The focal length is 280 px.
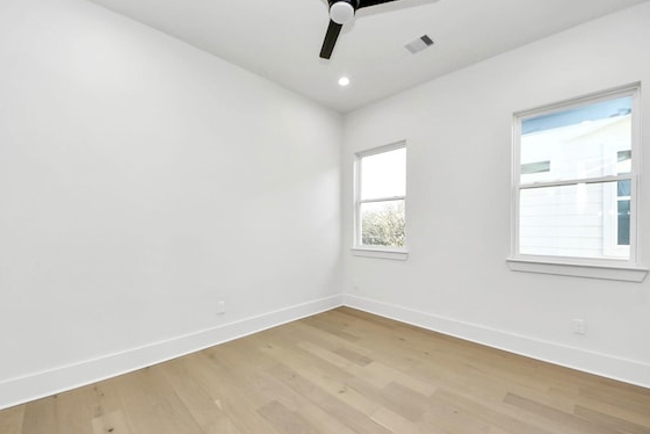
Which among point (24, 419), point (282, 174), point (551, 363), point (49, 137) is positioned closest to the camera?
point (24, 419)

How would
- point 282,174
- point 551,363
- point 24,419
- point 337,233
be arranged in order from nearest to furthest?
point 24,419 → point 551,363 → point 282,174 → point 337,233

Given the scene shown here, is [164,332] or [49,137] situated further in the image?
[164,332]

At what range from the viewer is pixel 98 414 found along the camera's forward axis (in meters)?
1.69

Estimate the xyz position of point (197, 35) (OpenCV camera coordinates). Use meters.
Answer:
(-1.13, -1.60, 2.56)

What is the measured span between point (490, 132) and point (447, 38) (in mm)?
965

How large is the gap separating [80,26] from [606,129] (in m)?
4.15

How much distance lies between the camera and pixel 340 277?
4154mm

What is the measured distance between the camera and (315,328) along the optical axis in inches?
125

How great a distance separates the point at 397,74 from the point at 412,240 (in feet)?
6.12

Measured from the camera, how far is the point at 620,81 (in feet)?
7.39

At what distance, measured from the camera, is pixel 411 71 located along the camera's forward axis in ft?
10.2

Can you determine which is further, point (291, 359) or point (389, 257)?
point (389, 257)

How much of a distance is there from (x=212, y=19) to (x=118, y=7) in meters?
0.69

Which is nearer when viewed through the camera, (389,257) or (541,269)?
(541,269)

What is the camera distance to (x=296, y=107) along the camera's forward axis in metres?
3.59

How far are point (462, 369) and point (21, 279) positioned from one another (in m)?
3.29

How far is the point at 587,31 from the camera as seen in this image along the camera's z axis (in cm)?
238

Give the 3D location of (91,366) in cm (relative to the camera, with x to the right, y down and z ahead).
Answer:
(-174, 111, 205)

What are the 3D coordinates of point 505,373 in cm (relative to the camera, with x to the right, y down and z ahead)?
(143, 125, 226)

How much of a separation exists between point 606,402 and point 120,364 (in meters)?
3.49

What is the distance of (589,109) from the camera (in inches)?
96.9

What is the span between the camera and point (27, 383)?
1814 mm
